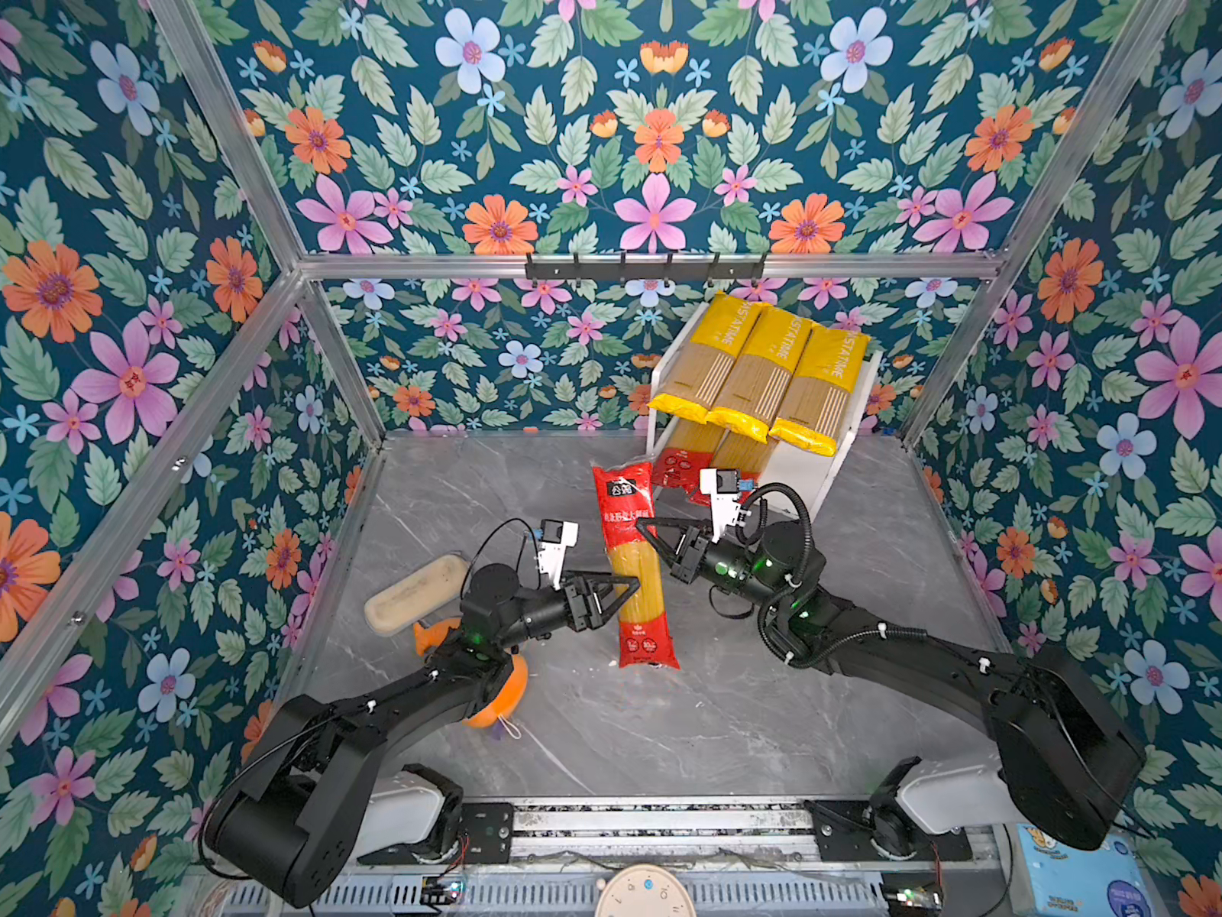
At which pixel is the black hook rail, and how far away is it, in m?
(716, 269), 0.936 m
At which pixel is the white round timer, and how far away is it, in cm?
(641, 889), 69.4 cm
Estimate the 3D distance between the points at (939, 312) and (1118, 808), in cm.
85.5
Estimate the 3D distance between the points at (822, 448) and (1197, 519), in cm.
43.1
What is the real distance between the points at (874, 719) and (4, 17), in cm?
129.5
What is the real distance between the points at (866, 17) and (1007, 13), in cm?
17.7
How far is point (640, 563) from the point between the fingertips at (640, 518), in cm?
5.9
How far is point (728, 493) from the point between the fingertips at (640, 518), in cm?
12.4
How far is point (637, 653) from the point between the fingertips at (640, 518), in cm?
18.7
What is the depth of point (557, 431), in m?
1.25
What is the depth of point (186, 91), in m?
0.74
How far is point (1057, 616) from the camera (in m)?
0.88
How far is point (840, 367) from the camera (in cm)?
82.4
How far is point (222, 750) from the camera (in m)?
0.81
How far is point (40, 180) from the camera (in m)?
0.56
